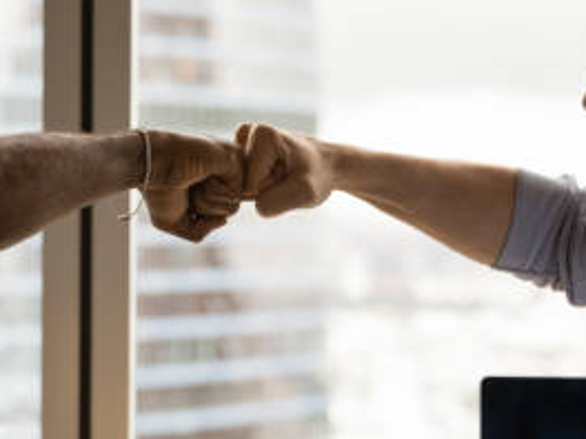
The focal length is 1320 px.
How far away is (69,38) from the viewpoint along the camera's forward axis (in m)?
2.45

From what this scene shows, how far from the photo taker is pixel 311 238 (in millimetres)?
2615

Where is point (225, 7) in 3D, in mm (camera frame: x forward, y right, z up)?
(2593, -133, 417)

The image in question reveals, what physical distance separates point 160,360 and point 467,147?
0.73 m

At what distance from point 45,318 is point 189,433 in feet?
1.24

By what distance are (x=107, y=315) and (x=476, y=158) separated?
0.77 meters

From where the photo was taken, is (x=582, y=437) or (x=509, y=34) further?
(x=509, y=34)

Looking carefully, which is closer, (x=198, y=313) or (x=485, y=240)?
(x=485, y=240)

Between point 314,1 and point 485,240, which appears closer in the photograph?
point 485,240

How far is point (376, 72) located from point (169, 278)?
1.87ft

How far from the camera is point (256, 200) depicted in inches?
84.7

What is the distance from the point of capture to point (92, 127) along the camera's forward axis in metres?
2.47

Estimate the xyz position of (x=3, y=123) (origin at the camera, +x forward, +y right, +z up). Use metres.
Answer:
(2.54, -0.56, 0.19)

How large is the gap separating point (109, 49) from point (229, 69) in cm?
26

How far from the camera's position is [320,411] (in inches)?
104

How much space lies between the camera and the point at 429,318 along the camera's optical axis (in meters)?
2.64

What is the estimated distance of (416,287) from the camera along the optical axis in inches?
104

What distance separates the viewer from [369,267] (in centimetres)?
262

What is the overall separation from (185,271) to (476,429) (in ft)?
2.16

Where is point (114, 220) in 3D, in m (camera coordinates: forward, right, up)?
(2.46, -0.33, 0.00)

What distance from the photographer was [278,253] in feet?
8.58
